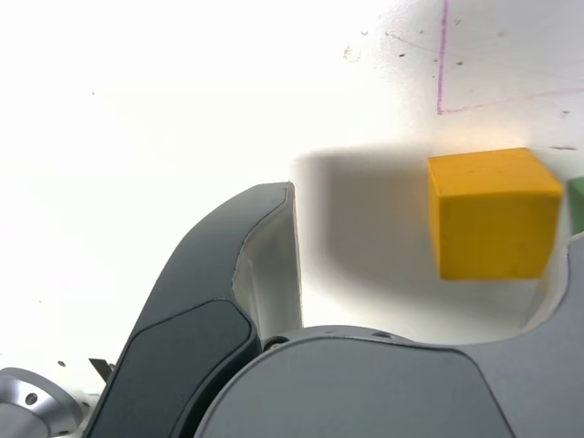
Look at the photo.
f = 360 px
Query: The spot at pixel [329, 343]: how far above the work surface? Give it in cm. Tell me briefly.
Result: Its height is 12.4 centimeters.
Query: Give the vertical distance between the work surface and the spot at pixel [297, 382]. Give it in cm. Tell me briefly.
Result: It's 13.2 centimeters up.
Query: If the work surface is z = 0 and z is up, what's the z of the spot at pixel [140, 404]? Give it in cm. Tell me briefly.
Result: It's 13.8 centimeters up.
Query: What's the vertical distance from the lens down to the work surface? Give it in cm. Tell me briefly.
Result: It's 16.6 centimeters up.
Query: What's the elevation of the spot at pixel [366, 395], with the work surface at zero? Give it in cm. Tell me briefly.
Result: It's 13.3 centimeters up.
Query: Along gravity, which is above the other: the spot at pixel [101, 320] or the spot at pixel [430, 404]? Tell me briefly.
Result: The spot at pixel [430, 404] is higher.
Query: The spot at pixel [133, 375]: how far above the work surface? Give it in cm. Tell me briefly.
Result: It's 13.4 centimeters up.
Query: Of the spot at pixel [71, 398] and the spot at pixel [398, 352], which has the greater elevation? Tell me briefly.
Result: The spot at pixel [398, 352] is higher.
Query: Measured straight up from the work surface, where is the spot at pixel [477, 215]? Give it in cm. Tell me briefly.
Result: Its height is 4.6 centimeters.
